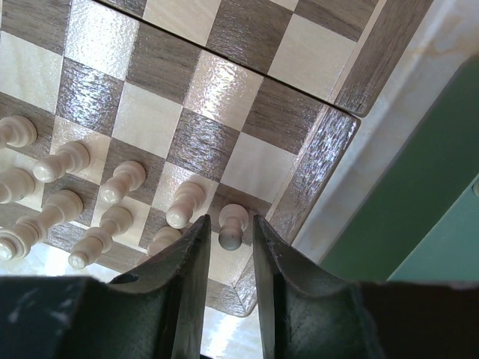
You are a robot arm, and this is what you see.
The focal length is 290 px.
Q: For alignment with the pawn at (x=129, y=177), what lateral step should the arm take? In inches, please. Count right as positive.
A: -2.0
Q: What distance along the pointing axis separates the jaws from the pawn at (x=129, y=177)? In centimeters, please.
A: 1.6
